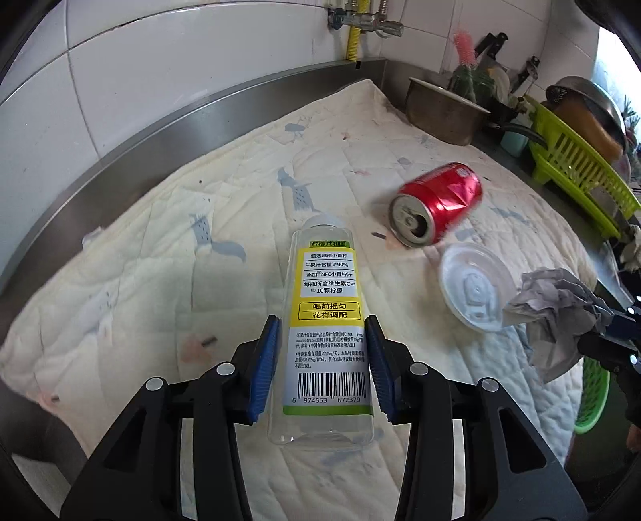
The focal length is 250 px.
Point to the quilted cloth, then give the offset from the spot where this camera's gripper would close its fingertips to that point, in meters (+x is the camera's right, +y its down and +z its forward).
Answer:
(180, 257), offset (-0.133, -0.036, 0.073)

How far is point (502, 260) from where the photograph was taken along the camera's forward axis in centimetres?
23.5

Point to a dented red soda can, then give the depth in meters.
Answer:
(439, 202), 0.193 meters

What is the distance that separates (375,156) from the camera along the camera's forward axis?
1.097 ft

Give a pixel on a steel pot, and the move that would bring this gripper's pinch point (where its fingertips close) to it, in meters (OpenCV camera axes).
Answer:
(445, 114), offset (0.228, -0.302, 0.230)

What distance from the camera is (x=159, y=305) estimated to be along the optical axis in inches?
6.82

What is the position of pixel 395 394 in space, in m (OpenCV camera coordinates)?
(0.023, 0.043, 0.067)

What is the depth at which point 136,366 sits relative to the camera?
0.139 m

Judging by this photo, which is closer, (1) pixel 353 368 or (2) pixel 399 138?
(1) pixel 353 368

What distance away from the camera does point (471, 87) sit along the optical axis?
42.9 cm

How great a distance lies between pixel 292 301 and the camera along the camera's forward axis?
0.121 meters

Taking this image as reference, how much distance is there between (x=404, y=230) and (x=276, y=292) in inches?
5.15

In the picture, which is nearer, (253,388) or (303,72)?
(253,388)

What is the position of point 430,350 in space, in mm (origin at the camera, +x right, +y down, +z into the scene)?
(86, 74, 175)

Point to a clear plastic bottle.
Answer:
[327, 305]

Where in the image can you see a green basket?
[593, 397]

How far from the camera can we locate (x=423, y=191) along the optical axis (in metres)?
0.196

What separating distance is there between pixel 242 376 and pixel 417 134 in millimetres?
475

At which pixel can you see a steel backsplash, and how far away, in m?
[160,136], 0.154 m

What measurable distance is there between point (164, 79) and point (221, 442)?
0.249 meters

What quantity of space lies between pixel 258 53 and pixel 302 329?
29.6 cm

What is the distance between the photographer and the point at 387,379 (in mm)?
74

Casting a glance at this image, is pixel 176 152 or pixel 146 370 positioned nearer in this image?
pixel 146 370
